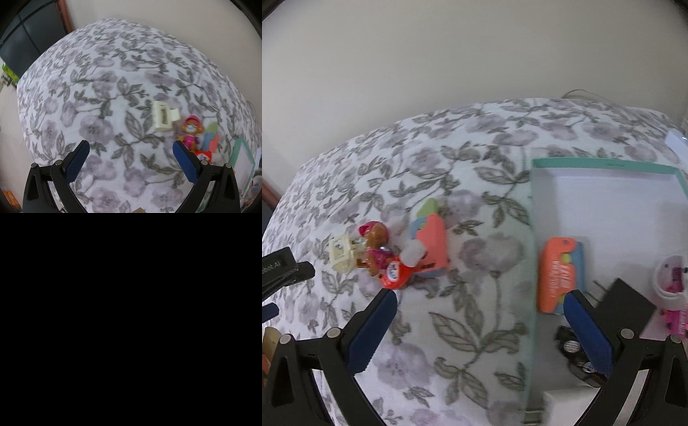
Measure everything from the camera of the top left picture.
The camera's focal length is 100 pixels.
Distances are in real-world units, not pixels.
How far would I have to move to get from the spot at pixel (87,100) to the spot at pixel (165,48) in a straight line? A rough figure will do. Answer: About 0.30 metres apart.
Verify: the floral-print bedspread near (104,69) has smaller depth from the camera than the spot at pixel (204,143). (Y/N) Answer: N
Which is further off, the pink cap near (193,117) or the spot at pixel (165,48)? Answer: It's the spot at pixel (165,48).
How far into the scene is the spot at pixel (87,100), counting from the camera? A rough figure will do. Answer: Its depth is about 0.21 metres.
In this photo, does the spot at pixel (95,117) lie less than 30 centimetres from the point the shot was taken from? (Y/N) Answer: Y
